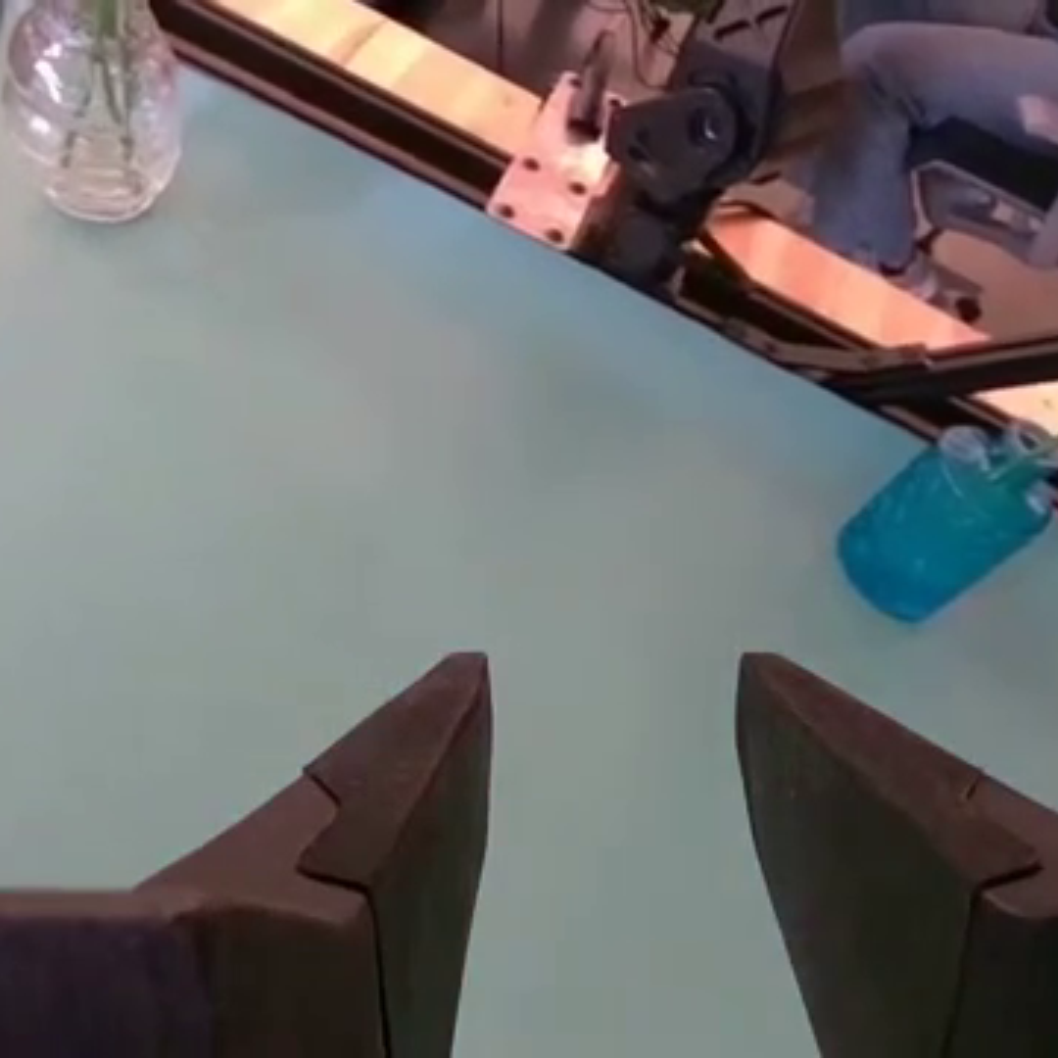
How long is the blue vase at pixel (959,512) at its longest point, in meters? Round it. 0.11 m.
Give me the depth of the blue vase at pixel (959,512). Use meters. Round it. 0.44 m.
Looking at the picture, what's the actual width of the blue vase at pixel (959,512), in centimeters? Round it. 6 cm.
